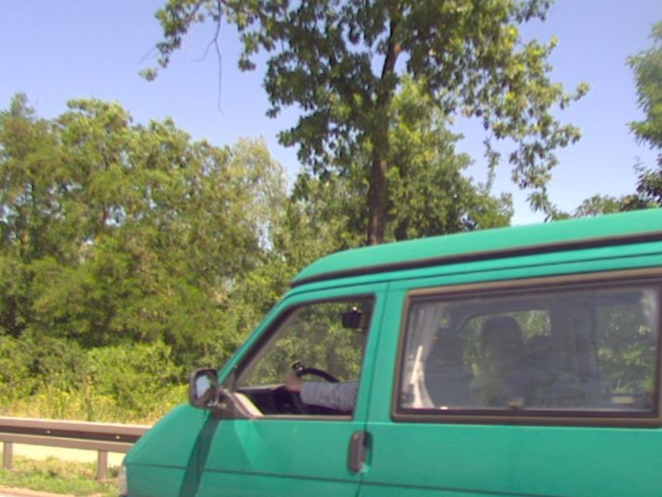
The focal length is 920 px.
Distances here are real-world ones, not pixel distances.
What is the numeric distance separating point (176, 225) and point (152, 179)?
1.90 metres

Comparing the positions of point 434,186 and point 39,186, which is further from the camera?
point 39,186

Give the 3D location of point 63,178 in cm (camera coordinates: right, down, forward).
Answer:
(-903, -224, 3228)

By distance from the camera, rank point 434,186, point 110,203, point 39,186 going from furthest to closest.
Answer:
point 39,186, point 110,203, point 434,186

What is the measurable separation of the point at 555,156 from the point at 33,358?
85.1ft

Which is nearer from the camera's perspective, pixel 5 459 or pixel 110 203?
pixel 5 459

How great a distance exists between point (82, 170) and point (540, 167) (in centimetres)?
2681

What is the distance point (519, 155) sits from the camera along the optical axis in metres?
8.23

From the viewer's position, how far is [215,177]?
133ft

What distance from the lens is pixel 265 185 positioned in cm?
3795

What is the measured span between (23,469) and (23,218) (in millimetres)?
24329

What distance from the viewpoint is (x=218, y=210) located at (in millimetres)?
34981

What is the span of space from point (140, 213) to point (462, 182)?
40.5 ft

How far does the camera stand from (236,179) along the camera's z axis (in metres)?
37.7

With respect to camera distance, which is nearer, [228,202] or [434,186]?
[434,186]

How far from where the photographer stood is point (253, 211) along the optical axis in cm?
3747

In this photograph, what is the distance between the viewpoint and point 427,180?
83.0 feet

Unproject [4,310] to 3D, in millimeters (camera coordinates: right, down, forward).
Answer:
(-12005, 2304, 34660)

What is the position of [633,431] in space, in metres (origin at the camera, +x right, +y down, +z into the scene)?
(0.96, 0.56, 2.82)

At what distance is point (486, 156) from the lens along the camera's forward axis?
8.32 meters

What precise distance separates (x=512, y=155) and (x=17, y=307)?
29927mm

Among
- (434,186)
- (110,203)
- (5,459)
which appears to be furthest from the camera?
(110,203)

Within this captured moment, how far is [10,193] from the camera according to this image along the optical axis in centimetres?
3458
